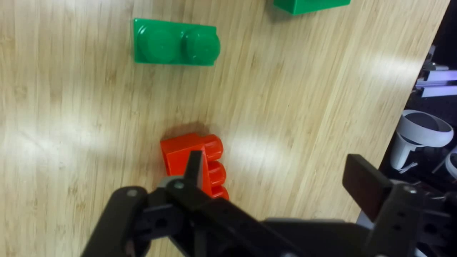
What size is the green block along its longest edge in meters? Round it. 0.06 meters
0.02 meters of clearance, enough for the green block? (yes/no) No
Guess how far the green block is from the lens. Answer in meters. Round it. 0.19 meters
